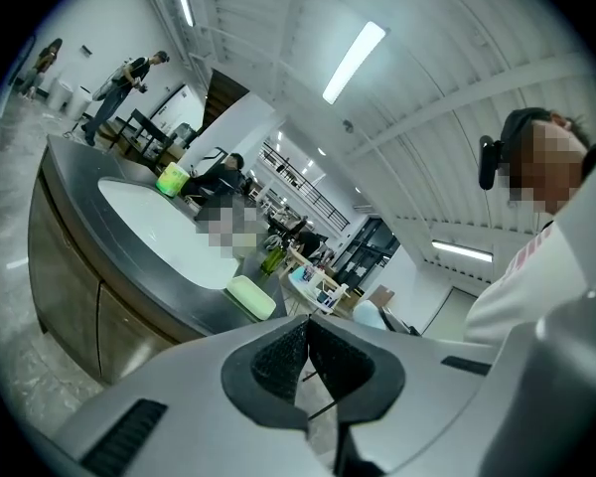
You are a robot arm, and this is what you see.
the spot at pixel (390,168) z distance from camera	191 cm
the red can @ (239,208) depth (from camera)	no red can visible
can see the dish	yes
